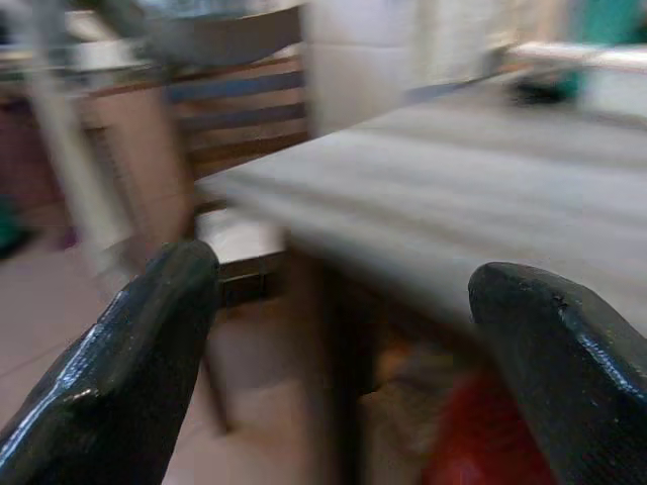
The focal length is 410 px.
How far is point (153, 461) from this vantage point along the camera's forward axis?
68mm

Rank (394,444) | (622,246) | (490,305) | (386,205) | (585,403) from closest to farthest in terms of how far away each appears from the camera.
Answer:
(585,403) < (490,305) < (622,246) < (386,205) < (394,444)

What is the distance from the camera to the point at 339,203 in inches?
12.40

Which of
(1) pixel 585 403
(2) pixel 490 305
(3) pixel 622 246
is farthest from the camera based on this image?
(3) pixel 622 246

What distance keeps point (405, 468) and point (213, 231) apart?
648 mm

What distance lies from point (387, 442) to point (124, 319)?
0.901m

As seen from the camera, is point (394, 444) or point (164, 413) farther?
point (394, 444)

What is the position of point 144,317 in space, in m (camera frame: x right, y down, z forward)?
(-0.030, 0.012, 0.067)

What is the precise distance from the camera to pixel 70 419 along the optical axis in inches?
2.13

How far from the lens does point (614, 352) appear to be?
62 mm

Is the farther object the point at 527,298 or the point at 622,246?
the point at 622,246

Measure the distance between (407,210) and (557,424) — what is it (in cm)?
23.4

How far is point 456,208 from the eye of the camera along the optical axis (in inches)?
11.71

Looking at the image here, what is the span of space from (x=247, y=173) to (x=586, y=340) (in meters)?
0.342

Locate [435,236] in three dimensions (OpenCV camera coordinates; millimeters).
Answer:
(69, -3, 267)

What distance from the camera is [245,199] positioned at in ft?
1.086

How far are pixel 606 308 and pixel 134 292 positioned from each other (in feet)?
0.269

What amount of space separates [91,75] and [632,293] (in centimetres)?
103.7

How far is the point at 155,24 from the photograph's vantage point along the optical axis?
2.960 ft

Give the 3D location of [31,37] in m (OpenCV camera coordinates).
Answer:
(-0.657, -0.454, 0.910)

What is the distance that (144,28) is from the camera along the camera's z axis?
907mm

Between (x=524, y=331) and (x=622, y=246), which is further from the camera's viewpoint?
(x=622, y=246)

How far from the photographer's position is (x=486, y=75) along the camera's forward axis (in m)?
0.814
